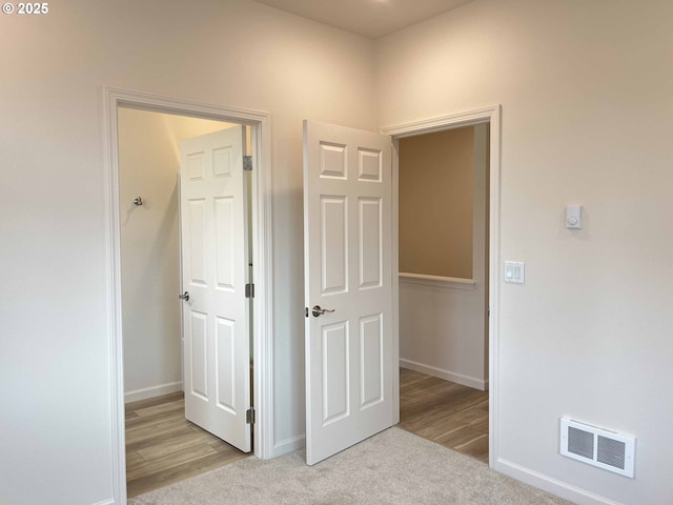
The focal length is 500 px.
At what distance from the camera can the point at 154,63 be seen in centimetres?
259

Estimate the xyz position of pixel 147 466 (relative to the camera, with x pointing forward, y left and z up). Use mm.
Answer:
(3068, 1167, -1323)

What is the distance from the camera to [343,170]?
10.3 ft

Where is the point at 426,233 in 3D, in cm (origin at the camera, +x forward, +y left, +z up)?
(654, -118, 26)

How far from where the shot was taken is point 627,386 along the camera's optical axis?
7.95 feet

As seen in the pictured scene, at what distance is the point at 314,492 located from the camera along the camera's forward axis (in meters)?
2.72

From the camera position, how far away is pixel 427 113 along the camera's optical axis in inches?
129

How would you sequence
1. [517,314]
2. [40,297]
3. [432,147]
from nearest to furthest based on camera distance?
[40,297], [517,314], [432,147]

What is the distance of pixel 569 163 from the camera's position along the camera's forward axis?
2590 mm

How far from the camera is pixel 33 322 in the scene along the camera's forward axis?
7.43 feet

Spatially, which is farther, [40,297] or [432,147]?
[432,147]

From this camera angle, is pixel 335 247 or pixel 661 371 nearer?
pixel 661 371

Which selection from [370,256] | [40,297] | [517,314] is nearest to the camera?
[40,297]

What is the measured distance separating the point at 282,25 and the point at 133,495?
288 cm

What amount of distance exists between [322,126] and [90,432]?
6.77 feet

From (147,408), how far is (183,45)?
2.82 meters

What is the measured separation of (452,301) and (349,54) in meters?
2.40

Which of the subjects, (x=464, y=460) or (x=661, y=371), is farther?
(x=464, y=460)

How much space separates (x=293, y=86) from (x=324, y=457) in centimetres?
235

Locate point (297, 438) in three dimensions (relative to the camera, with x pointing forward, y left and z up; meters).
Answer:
(3.29, 0.26, -1.23)

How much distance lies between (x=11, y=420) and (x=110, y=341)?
520 millimetres

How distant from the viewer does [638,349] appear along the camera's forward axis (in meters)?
2.38

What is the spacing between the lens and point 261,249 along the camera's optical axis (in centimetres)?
307
